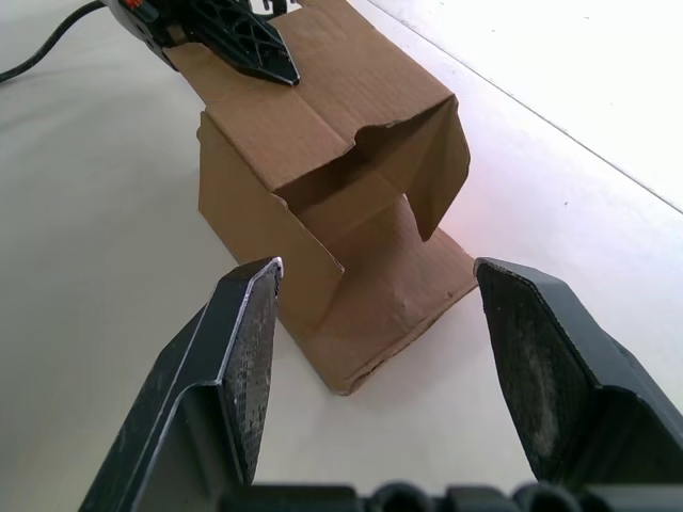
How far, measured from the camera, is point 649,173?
0.311 meters

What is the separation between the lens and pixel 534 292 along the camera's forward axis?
0.074 meters

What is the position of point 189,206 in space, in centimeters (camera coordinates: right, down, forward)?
(-8.7, -2.7, 23.9)

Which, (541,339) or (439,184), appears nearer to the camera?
(541,339)

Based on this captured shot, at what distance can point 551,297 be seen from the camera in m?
0.072

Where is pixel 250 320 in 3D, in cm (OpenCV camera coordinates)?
(-1.6, 1.2, 7.4)

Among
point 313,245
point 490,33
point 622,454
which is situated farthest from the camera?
point 490,33

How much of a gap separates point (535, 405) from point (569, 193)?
266 mm

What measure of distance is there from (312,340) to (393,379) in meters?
0.044

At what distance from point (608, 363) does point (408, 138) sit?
0.180m

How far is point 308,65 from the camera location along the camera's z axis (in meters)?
0.202

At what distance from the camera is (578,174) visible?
0.307 metres

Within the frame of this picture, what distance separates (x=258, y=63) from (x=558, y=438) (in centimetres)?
18.5

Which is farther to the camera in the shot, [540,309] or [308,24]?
[308,24]

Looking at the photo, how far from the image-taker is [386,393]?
0.200 meters

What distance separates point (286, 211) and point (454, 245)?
0.389ft

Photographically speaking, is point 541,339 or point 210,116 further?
point 210,116

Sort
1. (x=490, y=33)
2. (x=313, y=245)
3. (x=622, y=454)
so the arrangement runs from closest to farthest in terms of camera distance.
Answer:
(x=622, y=454), (x=313, y=245), (x=490, y=33)

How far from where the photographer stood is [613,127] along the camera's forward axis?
33.5 centimetres

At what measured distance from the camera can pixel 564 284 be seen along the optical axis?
0.247 ft

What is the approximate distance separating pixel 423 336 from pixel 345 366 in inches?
1.77

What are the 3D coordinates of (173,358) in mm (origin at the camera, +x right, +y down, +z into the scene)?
(-25, 16, 63)

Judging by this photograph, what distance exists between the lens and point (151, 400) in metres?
0.058
